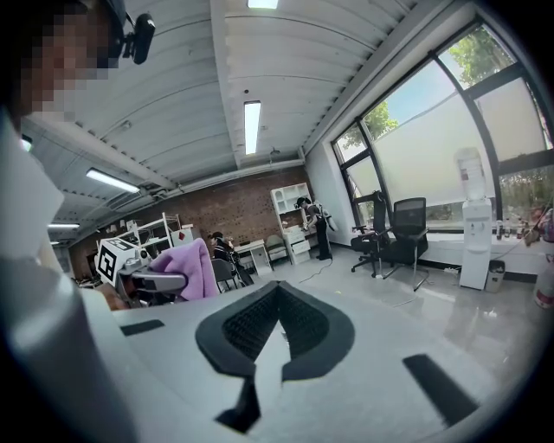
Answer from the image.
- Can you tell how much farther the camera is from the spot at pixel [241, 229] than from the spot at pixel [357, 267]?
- ~4.9 ft
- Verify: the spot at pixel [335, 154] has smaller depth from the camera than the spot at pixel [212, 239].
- no
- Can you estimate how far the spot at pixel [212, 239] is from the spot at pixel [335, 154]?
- ~10.9 ft
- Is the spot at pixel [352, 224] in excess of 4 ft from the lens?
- yes
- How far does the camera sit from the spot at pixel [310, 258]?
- ~10.2 ft
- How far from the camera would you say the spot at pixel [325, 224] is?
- ~9.0 ft
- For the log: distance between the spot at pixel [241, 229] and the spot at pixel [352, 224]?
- ~9.2 ft
